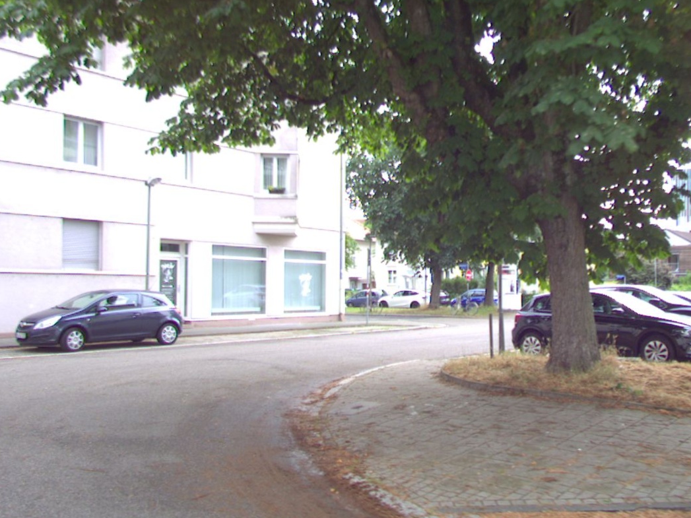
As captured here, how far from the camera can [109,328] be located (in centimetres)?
1680

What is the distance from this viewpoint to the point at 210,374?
38.6ft

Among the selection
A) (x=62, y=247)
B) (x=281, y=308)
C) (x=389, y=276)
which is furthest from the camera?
(x=389, y=276)

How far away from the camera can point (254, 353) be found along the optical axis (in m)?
15.6

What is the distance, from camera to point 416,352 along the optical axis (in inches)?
639

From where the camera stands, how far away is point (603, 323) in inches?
351

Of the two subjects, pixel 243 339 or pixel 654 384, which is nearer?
pixel 654 384

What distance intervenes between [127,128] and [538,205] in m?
16.6

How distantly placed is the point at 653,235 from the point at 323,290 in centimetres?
2039

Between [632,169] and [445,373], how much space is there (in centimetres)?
408

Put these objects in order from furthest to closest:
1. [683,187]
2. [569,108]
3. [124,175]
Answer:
[124,175], [683,187], [569,108]

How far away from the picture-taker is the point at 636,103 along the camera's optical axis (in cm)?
501

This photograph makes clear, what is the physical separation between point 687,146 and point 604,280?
221cm

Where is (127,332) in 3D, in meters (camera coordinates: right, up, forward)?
(-5.45, -1.80, 17.14)

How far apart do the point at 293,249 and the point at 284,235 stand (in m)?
1.06

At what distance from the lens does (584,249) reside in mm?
8854

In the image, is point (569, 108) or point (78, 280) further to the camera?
point (78, 280)

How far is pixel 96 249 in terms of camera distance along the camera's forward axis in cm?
2089

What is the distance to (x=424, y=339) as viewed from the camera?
19.8 metres

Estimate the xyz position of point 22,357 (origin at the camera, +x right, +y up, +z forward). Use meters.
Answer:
(-7.21, -2.17, 15.49)

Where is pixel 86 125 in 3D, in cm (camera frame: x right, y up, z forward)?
(-785, 394, 2092)

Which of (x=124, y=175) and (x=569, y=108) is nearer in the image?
(x=569, y=108)

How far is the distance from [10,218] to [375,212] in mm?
20458
